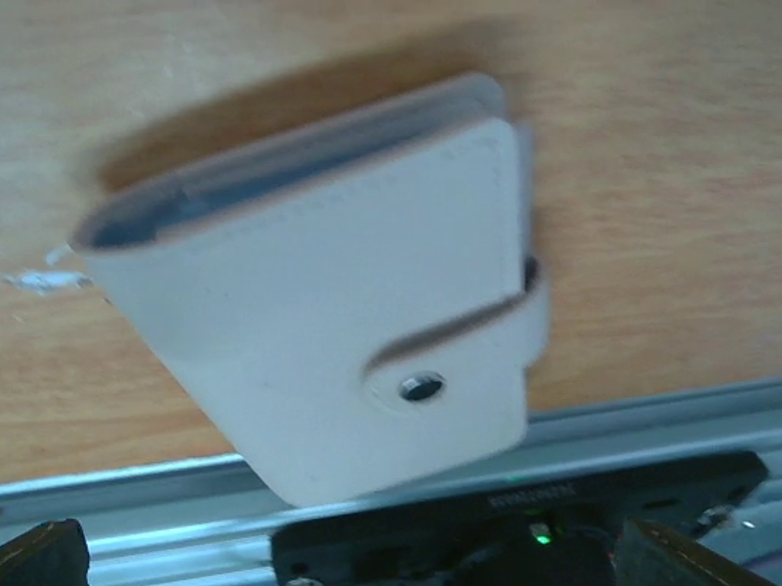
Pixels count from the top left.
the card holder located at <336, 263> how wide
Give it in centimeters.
7.5
